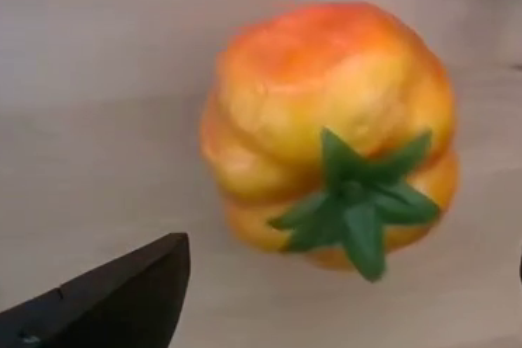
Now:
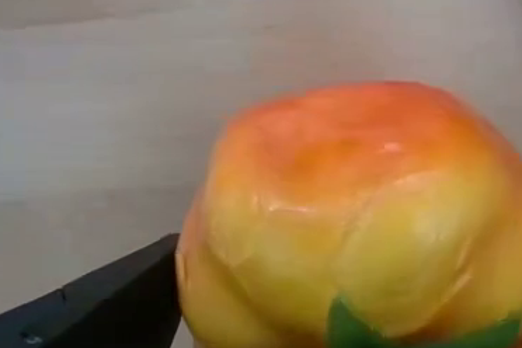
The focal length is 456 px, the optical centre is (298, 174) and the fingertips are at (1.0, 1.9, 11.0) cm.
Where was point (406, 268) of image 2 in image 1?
[362, 111]
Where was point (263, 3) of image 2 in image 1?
out of view
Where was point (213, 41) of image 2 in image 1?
out of view
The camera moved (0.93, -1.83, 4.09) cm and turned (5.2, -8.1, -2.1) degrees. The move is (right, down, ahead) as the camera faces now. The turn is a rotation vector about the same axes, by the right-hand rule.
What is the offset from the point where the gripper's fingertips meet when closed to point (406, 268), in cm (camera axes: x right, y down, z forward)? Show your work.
Same point in image 1: (362, 111)
Lens distortion: small
Without the rotation = (362, 111) rotated by (-5.2, 8.1, 2.1) degrees = (430, 155)
Parallax in y = 155 - 268 = -113 px
Pixels from centre = 155 - 174 = -19 px
Depth = (focal length · move down - pixels from centre · move ahead) / parallax = (456 · (-1.83) - (-19) · 4.09) / (-113) = (-834.48 - (-77.71)) / (-113) = -756.77 / (-113) = 6.7 cm
Right of the camera = (x - centre x) · depth / focal length = (406 - 298) · 6.7 / 456 = 1.6 cm
Down from the camera = (y - centre y) · depth / focal length = (268 - 174) · 6.7 / 456 = 1.4 cm
Offset = (right, down, depth) - fingertips = (1.6, 1.4, 6.7) - (1.0, 1.9, 11.0) = (0.6, -0.5, -4.3) cm
Would the fingertips close on that exact spot? no
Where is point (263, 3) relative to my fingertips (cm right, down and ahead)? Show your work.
Same point in image 1: out of view, so can't triangulate
Depth ≈ 11.9 cm
Right of the camera = (x - centre x) · depth / focal length = (263 - 298) · 11.9 / 456 = -0.9 cm
Down from the camera = (y - centre y) · depth / focal length = (3 - 174) · 11.9 / 456 = -4.5 cm
Offset = (right, down, depth) - fingertips = (-0.9, -4.5, 11.9) - (1.0, 1.9, 11.0) = (-1.9, -6.4, 0.9) cm
Would the fingertips close on that exact spot? no
